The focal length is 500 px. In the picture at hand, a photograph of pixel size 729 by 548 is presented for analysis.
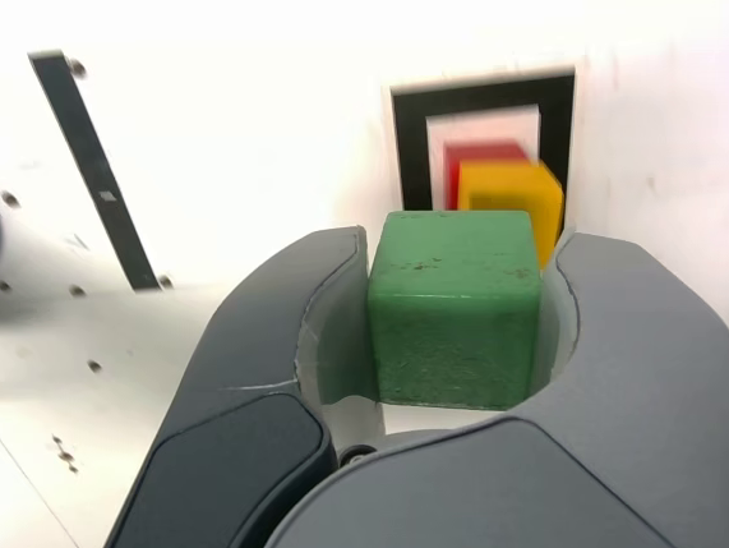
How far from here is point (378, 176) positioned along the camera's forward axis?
294mm

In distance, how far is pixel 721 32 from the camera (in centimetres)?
24.6

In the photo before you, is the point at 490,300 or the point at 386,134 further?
the point at 386,134

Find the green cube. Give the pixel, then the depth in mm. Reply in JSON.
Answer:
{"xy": [456, 308], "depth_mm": 113}

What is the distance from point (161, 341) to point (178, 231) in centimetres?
9.3

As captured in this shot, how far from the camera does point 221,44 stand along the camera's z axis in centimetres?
26.3

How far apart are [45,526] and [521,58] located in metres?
0.58

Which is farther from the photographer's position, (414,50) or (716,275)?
(716,275)

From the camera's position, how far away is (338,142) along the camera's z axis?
28.5 centimetres

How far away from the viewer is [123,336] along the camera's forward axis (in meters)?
0.36

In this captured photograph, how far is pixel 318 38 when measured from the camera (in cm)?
25.9

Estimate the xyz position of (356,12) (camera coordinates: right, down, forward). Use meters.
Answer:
(-0.004, -0.132, 0.252)

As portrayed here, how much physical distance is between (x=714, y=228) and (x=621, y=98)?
0.349 ft

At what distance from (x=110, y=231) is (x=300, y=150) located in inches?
5.41

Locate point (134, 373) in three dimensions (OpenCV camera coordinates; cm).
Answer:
(-17.5, 7.6, 38.2)

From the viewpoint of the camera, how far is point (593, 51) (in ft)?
0.83

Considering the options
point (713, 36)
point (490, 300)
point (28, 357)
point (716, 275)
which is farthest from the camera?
point (28, 357)

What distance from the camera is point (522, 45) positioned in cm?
25.5
